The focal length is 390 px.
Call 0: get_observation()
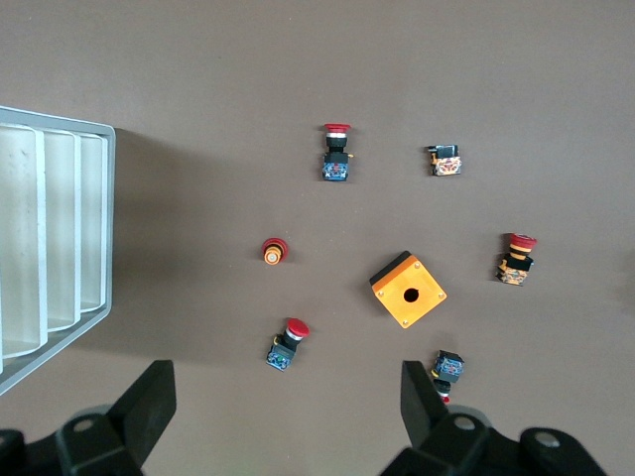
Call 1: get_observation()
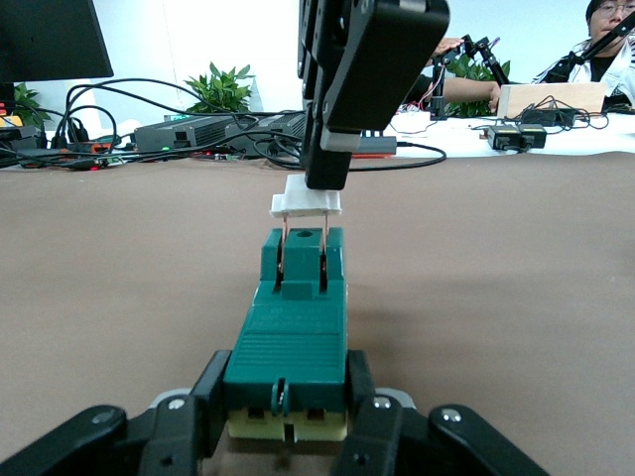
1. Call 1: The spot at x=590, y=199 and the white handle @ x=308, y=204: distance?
Somewhere around 33.6 cm.
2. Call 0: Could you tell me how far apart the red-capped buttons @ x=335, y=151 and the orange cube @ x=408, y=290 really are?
It comes to 22.1 cm.
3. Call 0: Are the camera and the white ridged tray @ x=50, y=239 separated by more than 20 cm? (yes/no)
Yes
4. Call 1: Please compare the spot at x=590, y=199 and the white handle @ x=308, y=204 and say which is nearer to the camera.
The white handle @ x=308, y=204, I think.
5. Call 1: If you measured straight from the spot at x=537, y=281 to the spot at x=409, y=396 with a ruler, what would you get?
approx 13.6 cm
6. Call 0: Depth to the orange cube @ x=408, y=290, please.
That's 54.7 cm.
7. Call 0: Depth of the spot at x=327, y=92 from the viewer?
Around 54.0 cm.
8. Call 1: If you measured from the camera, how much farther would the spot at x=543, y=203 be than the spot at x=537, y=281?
It's 13.6 cm farther away.
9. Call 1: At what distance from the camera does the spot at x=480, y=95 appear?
The depth is 176.4 cm.
